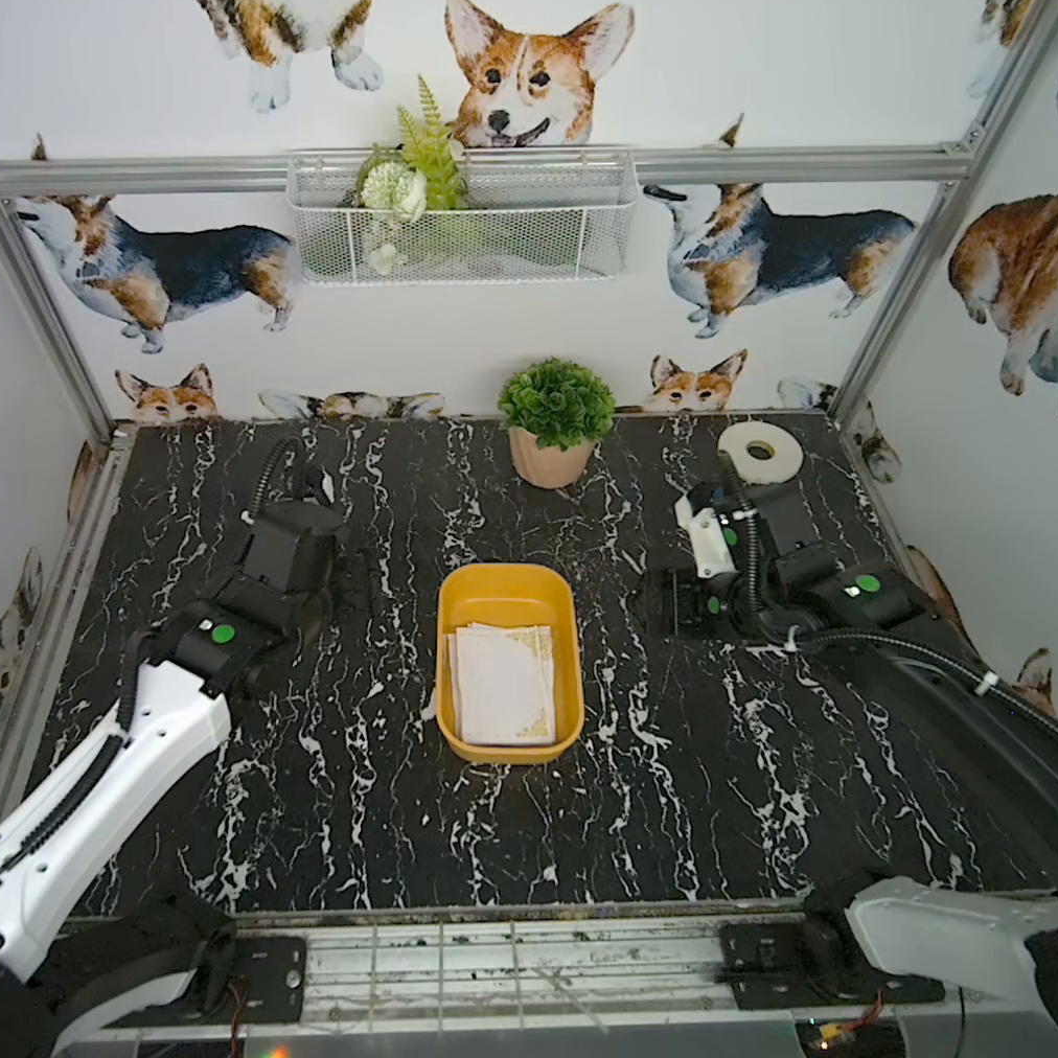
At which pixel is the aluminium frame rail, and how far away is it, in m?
(13, 167), 0.937 m
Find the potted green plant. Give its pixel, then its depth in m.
(553, 410), 1.012 m
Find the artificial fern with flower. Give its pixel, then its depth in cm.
(427, 169), 83.0 cm
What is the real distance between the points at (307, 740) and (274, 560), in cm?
41.3
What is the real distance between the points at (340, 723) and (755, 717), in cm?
49.1
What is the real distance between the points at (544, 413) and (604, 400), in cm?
8.9
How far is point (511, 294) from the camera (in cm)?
111.2
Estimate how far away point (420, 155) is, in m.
0.82
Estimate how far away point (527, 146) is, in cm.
94.7
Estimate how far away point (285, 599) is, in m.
0.57
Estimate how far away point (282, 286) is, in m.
1.09
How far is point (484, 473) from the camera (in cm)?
117.7
